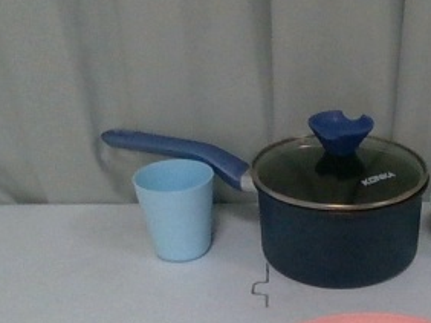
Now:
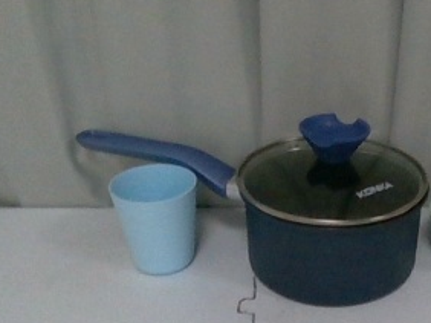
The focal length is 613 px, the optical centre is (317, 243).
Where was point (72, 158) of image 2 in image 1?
[97, 156]
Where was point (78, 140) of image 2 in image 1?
[103, 138]
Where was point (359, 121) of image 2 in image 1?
[364, 117]
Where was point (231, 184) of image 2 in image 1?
[245, 177]
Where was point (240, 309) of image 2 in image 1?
[254, 291]
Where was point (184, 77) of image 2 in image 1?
[201, 78]
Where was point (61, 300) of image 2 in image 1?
[89, 285]
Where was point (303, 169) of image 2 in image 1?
[312, 161]
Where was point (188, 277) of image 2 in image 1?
[206, 264]
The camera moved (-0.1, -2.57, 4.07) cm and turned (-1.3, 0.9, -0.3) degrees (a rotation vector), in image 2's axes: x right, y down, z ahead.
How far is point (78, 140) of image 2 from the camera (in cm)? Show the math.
Match in image 1: (103, 138)
Lens distortion: small
Without the rotation = (103, 138) rotated by (1.3, -0.9, 0.3) degrees = (92, 122)
Shift in y = 122 - 140 = -18 px
Pixels from centre = 122 - 243 = -121 px
Depth = (focal length * move down - pixels from centre * move ahead) / shift = (613 * (-2.57) - (-121) * 4.07) / (-18) = (-1575.41 - (-492.47)) / (-18) = -1082.94 / (-18) = 60.2 cm
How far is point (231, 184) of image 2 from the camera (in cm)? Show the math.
Match in image 1: (245, 177)
Lens distortion: small
Without the rotation = (245, 177) rotated by (1.3, -0.9, 0.3) degrees = (235, 162)
Shift in y = 162 - 184 = -22 px
Pixels from centre = 162 - 243 = -81 px
Depth = (focal length * move down - pixels from centre * move ahead) / shift = (613 * (-2.57) - (-81) * 4.07) / (-22) = (-1575.41 - (-329.67)) / (-22) = -1245.74 / (-22) = 56.6 cm
